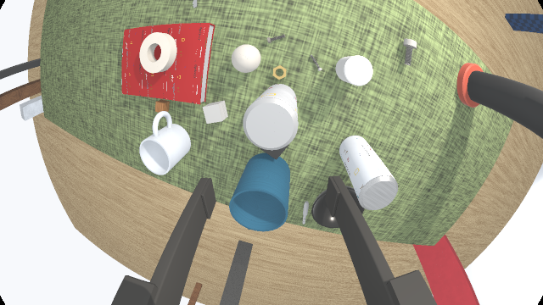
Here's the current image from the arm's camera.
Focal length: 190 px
hand lateral shift for the block at (215, 112): left: 85 mm
the ball at (246, 58) L/R of the fingertips: left
fingers to the mug at (260, 203) forward along the approach axis: 150 mm
